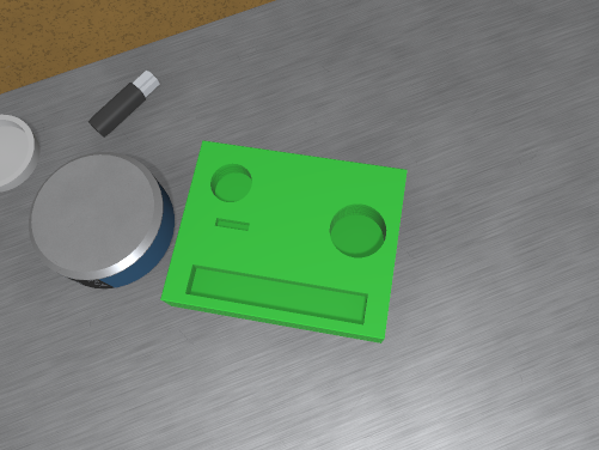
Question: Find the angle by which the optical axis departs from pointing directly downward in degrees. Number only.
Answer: 19

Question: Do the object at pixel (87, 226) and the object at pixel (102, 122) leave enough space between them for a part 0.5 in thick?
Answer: yes

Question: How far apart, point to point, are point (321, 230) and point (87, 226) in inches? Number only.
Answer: 5.6

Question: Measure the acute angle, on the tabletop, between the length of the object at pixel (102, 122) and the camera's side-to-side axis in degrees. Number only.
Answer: 48

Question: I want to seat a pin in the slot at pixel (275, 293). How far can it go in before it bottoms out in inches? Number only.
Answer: 0.4

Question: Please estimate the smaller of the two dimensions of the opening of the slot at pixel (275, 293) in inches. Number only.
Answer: 0.7

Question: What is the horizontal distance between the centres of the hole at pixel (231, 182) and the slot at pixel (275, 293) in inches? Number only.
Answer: 3.1

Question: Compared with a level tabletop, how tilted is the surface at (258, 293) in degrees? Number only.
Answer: 0

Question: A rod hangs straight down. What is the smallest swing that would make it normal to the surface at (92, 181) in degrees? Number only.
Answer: 0

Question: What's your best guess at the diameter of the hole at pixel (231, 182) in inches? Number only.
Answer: 1.1

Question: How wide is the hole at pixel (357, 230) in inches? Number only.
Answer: 1.4

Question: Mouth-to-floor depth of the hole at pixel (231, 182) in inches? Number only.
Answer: 0.6

